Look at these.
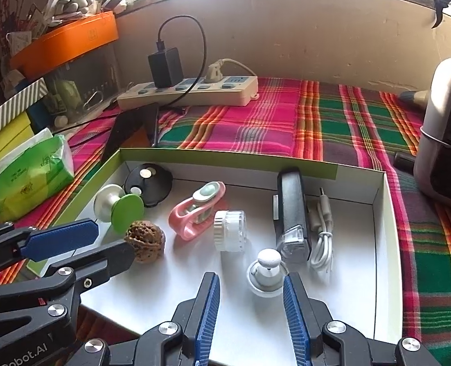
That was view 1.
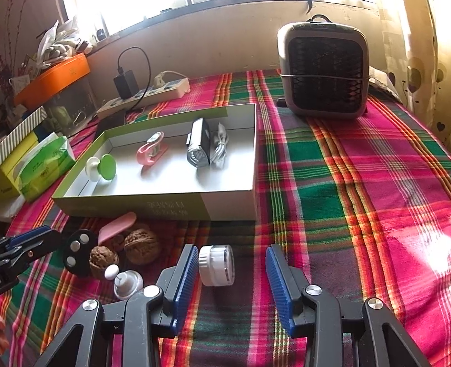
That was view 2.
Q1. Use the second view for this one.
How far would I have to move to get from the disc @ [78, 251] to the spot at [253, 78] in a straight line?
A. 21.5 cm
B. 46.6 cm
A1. B

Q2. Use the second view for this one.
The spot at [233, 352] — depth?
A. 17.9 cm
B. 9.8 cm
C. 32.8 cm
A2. B

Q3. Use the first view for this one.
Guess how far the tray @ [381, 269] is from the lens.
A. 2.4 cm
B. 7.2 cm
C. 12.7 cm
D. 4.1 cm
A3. C

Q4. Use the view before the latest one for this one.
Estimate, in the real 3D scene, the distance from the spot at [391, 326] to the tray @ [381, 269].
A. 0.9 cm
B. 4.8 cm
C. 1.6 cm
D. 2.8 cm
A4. B

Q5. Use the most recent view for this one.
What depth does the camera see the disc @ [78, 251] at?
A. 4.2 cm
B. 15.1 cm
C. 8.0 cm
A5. B

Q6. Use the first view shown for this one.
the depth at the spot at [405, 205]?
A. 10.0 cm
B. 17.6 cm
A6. B

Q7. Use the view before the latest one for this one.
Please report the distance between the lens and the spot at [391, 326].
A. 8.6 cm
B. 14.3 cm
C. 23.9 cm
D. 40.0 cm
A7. A

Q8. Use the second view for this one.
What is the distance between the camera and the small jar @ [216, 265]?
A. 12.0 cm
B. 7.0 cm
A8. A

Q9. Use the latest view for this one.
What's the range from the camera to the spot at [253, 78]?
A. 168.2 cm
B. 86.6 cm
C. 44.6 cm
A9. C

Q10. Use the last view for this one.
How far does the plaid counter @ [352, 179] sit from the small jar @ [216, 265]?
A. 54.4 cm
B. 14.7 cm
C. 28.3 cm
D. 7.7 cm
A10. B

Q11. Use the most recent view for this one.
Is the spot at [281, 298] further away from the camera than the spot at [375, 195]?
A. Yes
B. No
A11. B

